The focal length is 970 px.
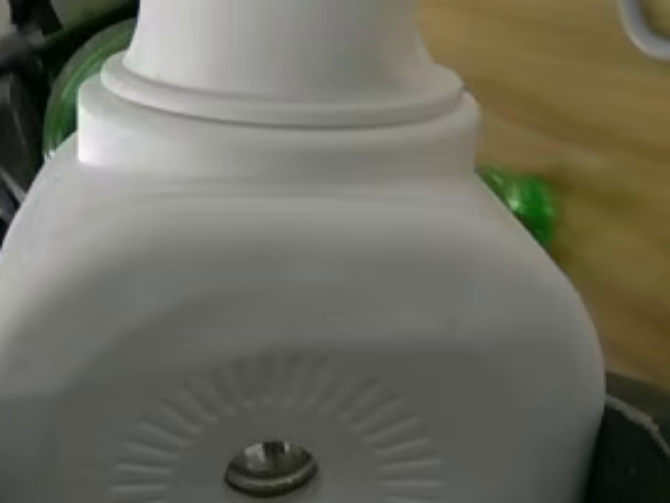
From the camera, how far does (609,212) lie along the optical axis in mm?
436

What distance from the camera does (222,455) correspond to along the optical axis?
0.08m

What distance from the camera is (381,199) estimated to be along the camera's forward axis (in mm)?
80

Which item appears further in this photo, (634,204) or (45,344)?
(634,204)

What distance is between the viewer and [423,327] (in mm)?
81

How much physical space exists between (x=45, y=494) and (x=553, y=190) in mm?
408

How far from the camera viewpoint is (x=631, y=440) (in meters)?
0.09

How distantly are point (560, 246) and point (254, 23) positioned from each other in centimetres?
39.6

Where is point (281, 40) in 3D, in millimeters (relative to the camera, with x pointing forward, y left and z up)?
(78, 5, 17)

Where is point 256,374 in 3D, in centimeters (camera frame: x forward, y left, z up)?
(8.1, 0.7, -1.0)

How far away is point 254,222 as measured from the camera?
77 millimetres

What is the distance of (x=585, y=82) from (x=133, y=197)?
0.41 meters

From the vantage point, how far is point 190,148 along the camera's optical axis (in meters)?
0.08

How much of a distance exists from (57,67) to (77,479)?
0.535ft

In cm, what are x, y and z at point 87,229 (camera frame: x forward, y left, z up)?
(7.6, 2.0, 0.2)

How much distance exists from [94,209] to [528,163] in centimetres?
42.2

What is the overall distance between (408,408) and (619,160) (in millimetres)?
373

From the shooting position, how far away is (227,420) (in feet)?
0.27

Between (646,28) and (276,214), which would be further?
(646,28)

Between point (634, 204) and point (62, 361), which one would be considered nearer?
point (62, 361)

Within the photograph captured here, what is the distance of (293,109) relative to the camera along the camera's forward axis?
7.9cm
